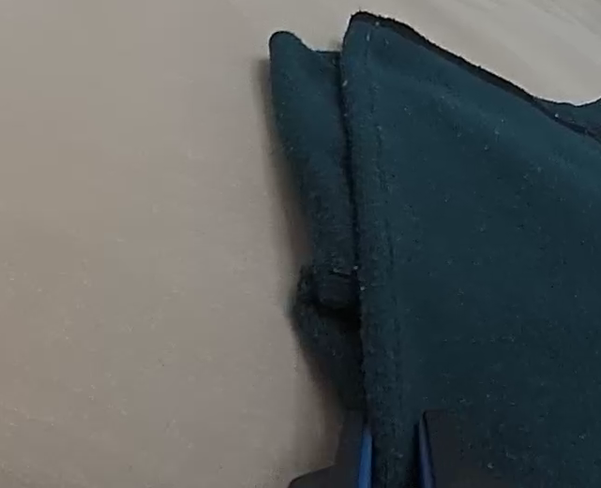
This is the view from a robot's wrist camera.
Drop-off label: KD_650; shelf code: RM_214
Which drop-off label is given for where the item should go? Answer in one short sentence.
The drop-off label is KD_650.

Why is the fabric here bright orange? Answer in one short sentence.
The fabric isn't bright orange; it's a dark green or teal colour.

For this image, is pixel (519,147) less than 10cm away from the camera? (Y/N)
N

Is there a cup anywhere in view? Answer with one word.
No

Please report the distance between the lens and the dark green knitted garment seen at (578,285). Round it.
The dark green knitted garment seen at (578,285) sits about 18cm away.

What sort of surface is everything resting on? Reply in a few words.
A plain beige surface

